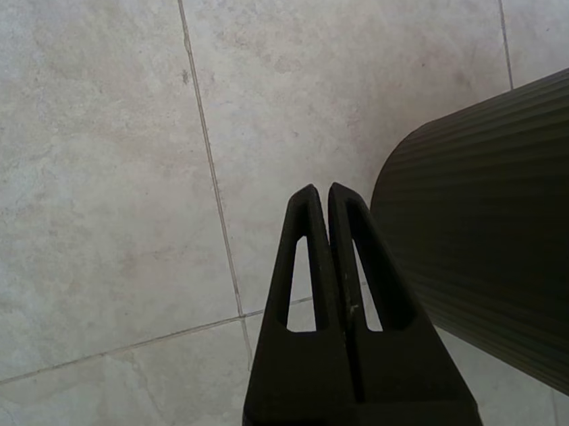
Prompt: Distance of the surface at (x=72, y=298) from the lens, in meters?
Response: 0.320

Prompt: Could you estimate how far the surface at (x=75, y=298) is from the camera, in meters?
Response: 0.321

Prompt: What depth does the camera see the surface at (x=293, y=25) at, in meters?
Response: 0.369

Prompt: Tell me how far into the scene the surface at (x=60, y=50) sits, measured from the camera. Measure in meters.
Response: 0.314

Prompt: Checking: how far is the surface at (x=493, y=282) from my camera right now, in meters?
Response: 0.237

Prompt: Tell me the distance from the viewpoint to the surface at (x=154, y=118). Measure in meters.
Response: 0.336

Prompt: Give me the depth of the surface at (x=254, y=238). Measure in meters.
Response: 0.362

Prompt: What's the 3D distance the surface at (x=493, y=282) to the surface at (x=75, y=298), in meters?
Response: 0.281

